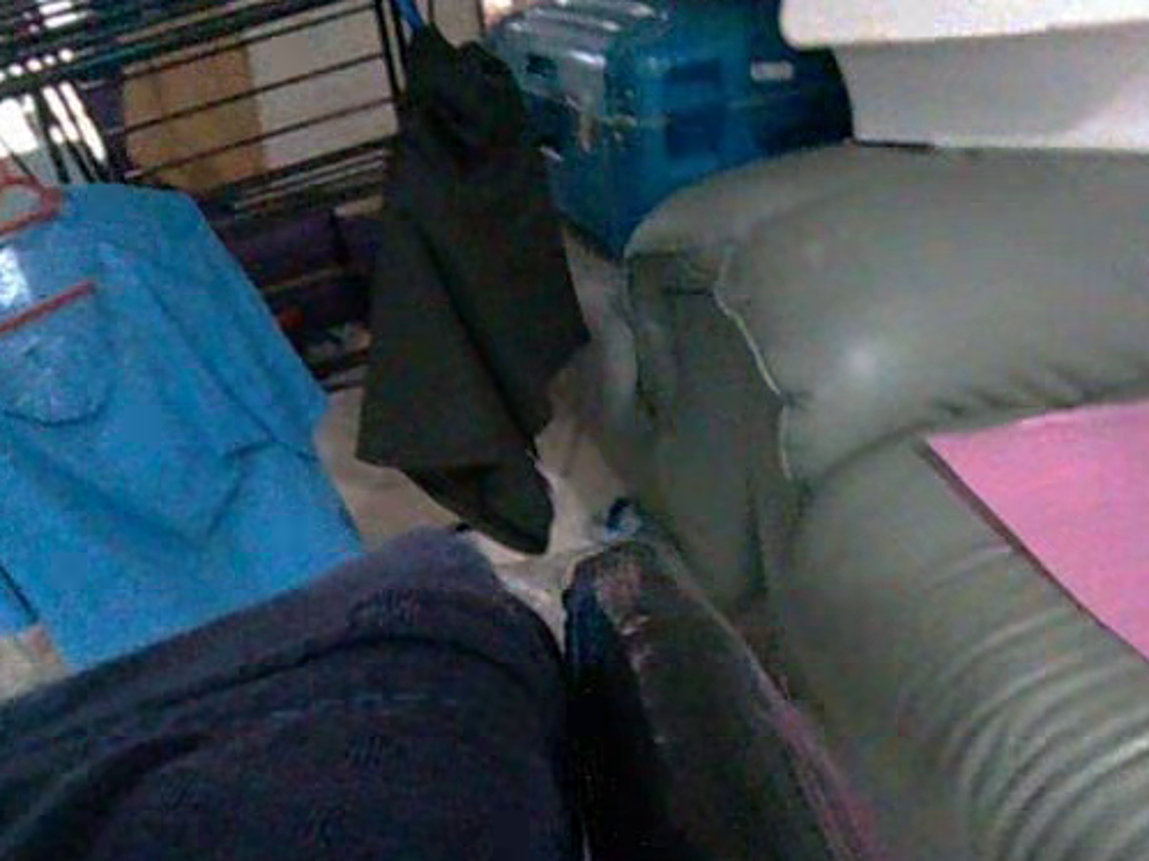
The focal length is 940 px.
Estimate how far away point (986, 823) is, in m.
0.60
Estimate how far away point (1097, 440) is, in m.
0.69
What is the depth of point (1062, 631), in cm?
58.7
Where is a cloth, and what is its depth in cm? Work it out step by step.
Position in the image: (480, 321)
Edge pixels: (453, 509), (511, 77)
Apparent size = sqrt((511 - 453)^2 + (509 - 77)^2) = 436 px
True size: about 42.1 cm
Distance from the camera = focal length * true size / apparent size = 940 * 42.1 / 436 = 90.8 cm
